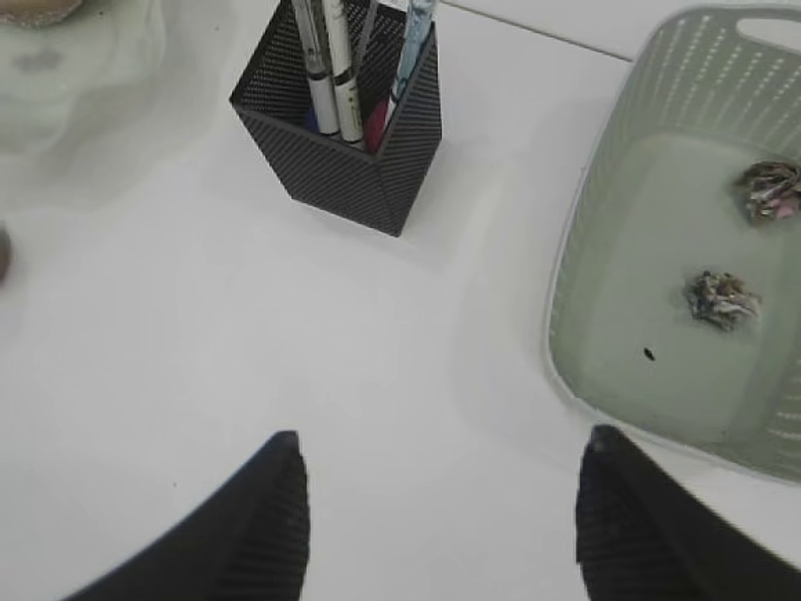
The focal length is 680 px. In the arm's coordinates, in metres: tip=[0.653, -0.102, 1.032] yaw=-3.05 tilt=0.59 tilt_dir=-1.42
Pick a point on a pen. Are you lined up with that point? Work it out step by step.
Pen: pixel (318, 75)
Going straight down, the gripper lands at: (448, 426)
Error right in the picture ≈ -0.061 m
Error up in the picture ≈ 0.168 m
Picture right, in the arm's axes = (cos(yaw), sin(yaw)) = (cos(-3.05), sin(-3.05)) = (-0.996, -0.091)
Picture up, in the arm's axes = (-sin(yaw), cos(yaw)) = (0.091, -0.996)
Move = error right · picture right + error up · picture up = -0.061 · (-0.996, -0.091) + 0.168 · (0.091, -0.996) = (0.076, -0.162) m
Goal = tip + move = (0.653, -0.102) + (0.076, -0.162) = (0.729, -0.264) m
Distance to move = √(0.076² + (-0.162)²) = 0.179 m
Lined up (within 0.02 m)? 0.179 ≥ 0.02, so no
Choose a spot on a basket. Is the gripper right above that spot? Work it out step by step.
Basket: pixel (778, 397)
Going straight down, the gripper lands at: (448, 426)
Error right in the picture ≈ 0.173 m
Error up in the picture ≈ 0.014 m
Picture right, in the arm's axes = (cos(yaw), sin(yaw)) = (cos(-3.05), sin(-3.05)) = (-0.996, -0.091)
Picture up, in the arm's axes = (-sin(yaw), cos(yaw)) = (0.091, -0.996)
Move = error right · picture right + error up · picture up = 0.173 · (-0.996, -0.091) + 0.014 · (0.091, -0.996) = (-0.171, -0.030) m
Goal = tip + move = (0.653, -0.102) + (-0.171, -0.030) = (0.482, -0.132) m
Distance to move = √((-0.171)² + (-0.030)²) = 0.174 m
Lined up (within 0.02 m)? 0.174 ≥ 0.02, so no
